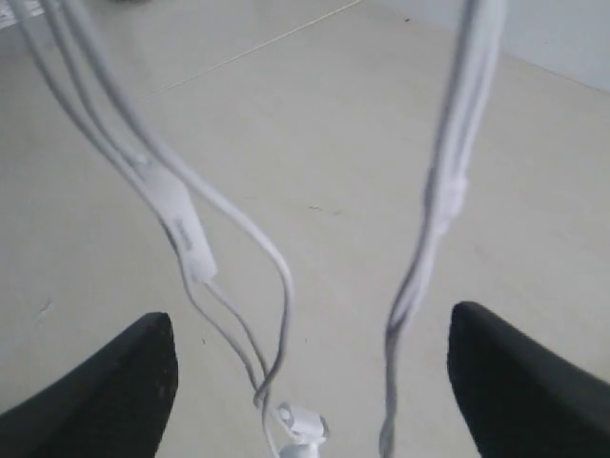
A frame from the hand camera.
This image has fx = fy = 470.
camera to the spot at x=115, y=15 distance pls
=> About 96.8 centimeters.
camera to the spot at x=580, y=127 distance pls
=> About 51.2 centimeters.
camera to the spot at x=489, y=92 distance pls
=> About 58.1 centimeters.
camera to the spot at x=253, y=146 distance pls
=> About 58.7 centimeters.
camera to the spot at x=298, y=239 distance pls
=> About 46.6 centimeters.
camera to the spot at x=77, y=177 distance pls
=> About 59.9 centimeters.
